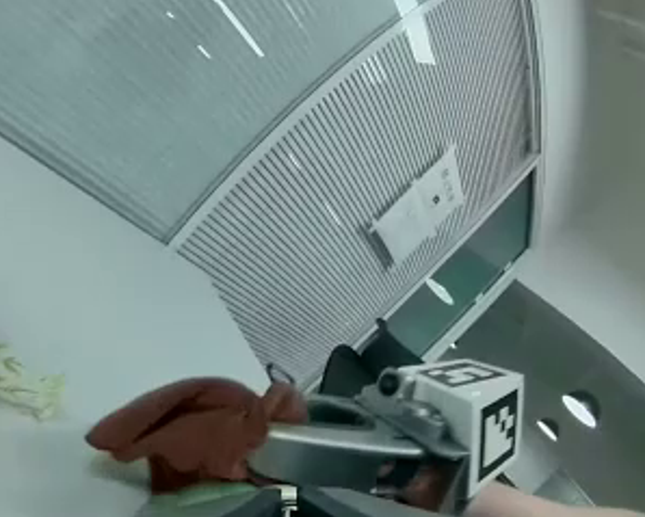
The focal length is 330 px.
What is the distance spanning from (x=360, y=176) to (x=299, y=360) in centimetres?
84.4

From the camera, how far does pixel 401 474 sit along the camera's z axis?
171 mm

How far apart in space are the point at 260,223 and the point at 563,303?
2414 millimetres

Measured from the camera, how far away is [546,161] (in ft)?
5.902

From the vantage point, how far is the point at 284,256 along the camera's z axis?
1098 mm

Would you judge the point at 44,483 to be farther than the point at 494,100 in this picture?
No

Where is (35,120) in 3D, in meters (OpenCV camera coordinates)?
(-0.570, -0.320, 0.531)

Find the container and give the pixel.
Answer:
(323, 457)

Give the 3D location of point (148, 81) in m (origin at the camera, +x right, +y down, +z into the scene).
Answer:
(-0.362, -0.403, 0.642)

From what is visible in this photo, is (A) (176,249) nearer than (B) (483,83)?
Yes

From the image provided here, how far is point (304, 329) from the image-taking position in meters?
1.354

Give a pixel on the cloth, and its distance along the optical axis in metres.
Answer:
(176, 425), 0.142 metres

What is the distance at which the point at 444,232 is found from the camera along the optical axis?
157.8cm

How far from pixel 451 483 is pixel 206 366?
375mm

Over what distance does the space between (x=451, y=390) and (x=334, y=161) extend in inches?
36.16

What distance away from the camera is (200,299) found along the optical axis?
2.203ft

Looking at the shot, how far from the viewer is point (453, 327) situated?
93.63 inches

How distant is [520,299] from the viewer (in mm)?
2749

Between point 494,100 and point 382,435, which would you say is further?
point 494,100
